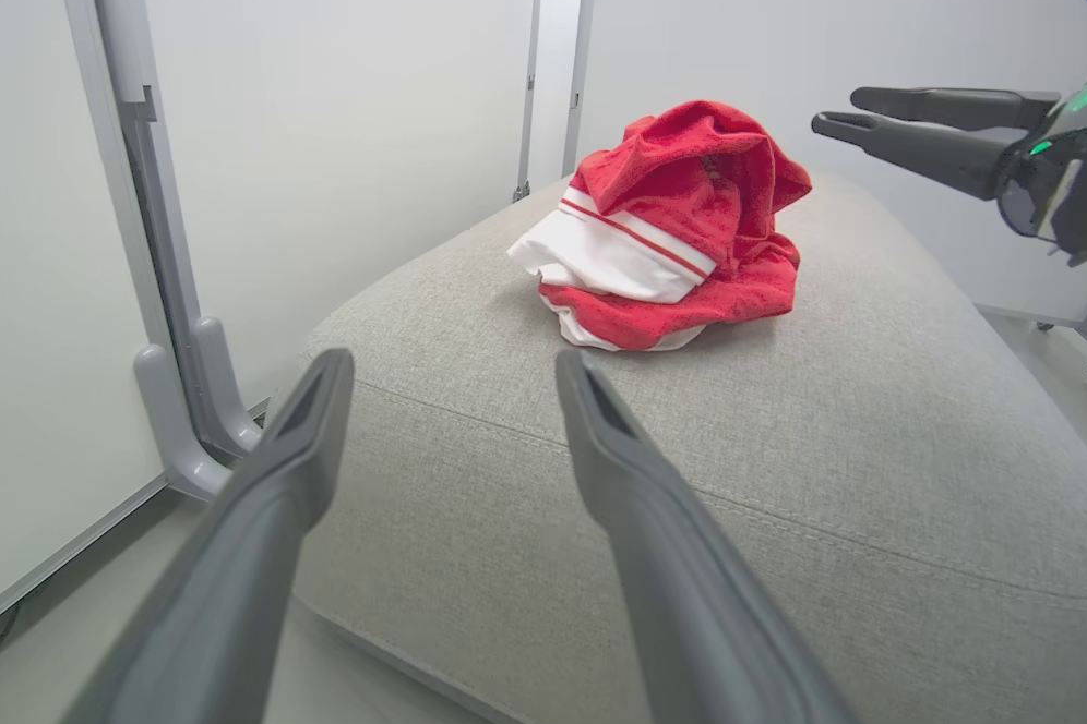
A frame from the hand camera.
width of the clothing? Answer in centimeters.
Looks like 12.8 centimetres.

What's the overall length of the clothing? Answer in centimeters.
I make the clothing about 18.3 centimetres.

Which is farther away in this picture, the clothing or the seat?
The clothing is farther.

